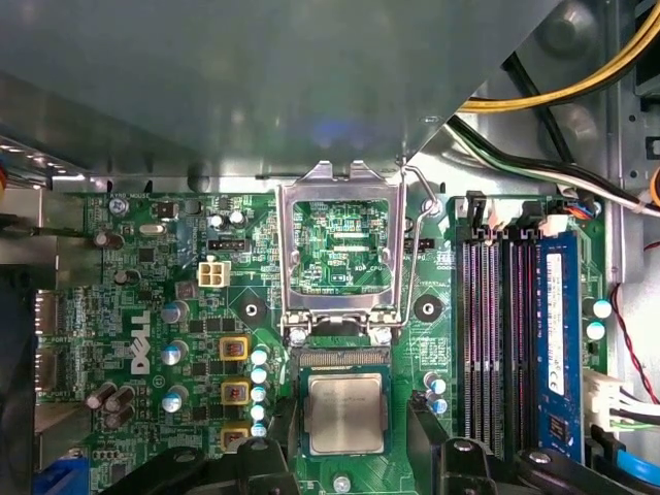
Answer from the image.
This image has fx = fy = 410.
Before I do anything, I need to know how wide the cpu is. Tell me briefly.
The cpu is approximately 3.0 centimetres in width.

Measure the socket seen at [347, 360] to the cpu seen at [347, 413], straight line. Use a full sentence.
In the real scene, the socket and the cpu are separated by 2.1 centimetres, point to point.

